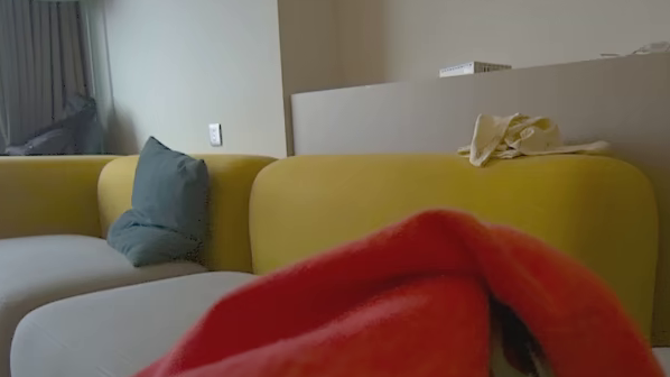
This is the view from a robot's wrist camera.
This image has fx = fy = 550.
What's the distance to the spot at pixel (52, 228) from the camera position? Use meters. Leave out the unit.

2.381

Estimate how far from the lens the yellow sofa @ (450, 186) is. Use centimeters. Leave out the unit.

102.1

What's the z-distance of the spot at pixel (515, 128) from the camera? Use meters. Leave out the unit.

1.003

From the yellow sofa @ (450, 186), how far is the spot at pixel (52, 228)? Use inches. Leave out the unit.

73.2

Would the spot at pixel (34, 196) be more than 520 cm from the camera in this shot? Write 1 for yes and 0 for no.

0

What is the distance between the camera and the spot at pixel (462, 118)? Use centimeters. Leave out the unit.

129.3

